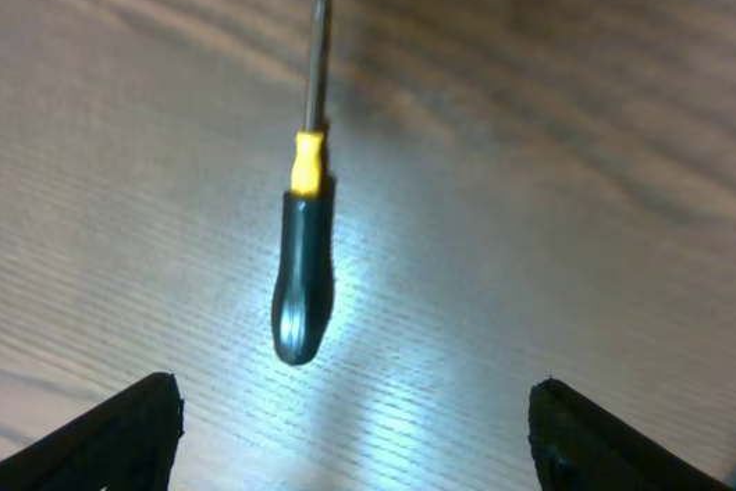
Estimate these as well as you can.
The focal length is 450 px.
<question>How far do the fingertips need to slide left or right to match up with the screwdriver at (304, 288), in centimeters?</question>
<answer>Left 2.2 centimeters.</answer>
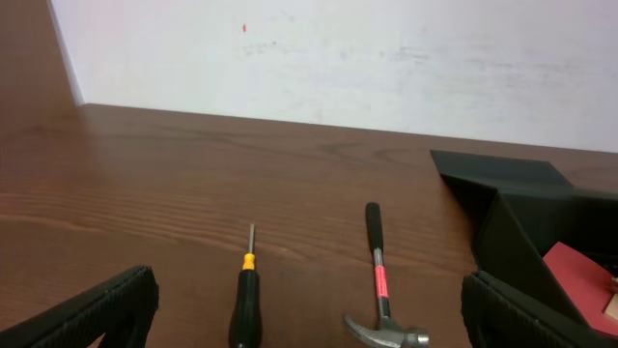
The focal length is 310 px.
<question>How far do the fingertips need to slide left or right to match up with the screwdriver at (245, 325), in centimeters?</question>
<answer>Left 5.0 centimeters.</answer>
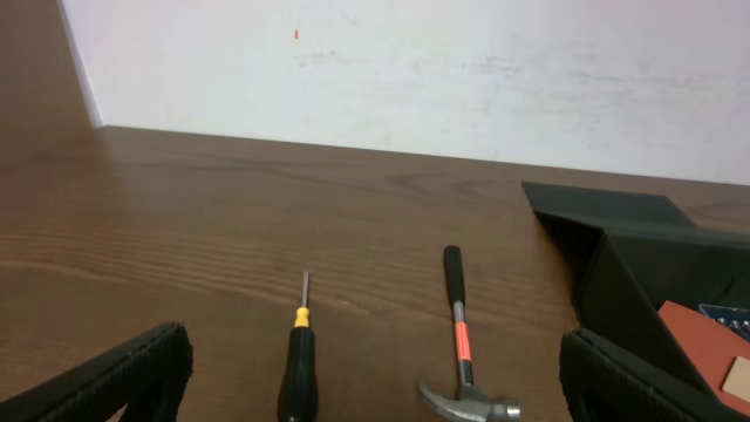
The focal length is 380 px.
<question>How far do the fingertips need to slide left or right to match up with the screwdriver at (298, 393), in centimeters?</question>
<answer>Left 5.0 centimeters.</answer>
